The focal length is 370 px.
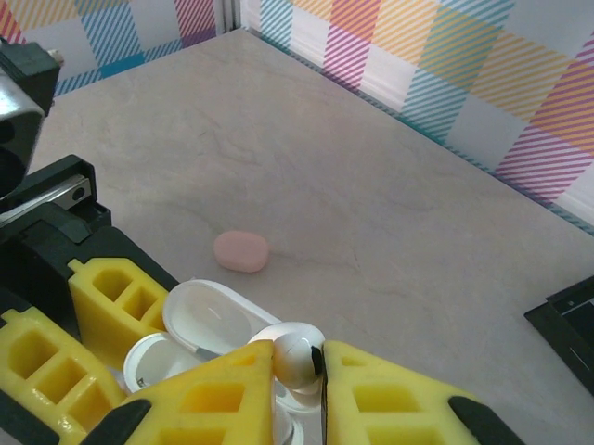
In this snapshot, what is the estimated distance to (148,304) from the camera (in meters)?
0.128

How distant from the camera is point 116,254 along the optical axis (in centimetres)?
12.9

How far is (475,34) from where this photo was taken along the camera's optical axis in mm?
465

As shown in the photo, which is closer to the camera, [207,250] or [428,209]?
[207,250]

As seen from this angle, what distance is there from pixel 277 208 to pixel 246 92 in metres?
0.256

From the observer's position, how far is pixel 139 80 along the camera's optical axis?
2.010 feet

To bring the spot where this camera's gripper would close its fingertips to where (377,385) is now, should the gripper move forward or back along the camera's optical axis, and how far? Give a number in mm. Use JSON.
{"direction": "back", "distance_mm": 24}

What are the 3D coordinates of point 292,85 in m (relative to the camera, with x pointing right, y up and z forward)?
(0.000, 0.240, 0.631)

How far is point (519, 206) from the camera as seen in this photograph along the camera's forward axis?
0.493m

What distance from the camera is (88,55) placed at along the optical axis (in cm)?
62.5

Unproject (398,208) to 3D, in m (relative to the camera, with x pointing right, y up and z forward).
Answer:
(0.139, 0.021, 0.477)

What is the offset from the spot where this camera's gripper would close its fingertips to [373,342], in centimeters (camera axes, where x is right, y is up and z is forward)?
(8.0, -8.5, 27.4)

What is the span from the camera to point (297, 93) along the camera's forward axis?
0.618m

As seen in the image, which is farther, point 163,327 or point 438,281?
point 438,281

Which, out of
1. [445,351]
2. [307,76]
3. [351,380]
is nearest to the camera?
[351,380]

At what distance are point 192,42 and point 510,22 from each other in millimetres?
589

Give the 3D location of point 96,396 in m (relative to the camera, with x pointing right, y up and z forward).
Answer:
(-0.057, -0.050, 0.105)

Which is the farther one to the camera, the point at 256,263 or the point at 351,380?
the point at 256,263

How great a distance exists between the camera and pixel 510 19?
16.95 inches

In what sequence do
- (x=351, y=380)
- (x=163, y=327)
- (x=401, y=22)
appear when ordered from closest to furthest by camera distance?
(x=351, y=380)
(x=163, y=327)
(x=401, y=22)

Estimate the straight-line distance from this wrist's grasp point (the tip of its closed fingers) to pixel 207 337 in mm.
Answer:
36

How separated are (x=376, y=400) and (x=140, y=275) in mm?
93

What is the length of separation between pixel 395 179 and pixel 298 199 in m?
0.144

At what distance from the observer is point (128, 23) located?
64.2cm

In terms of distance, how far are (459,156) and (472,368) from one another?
34.1 centimetres

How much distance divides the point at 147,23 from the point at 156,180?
37.3 centimetres

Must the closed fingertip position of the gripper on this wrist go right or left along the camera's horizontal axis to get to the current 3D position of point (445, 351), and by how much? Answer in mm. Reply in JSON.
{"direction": "right", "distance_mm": 152}
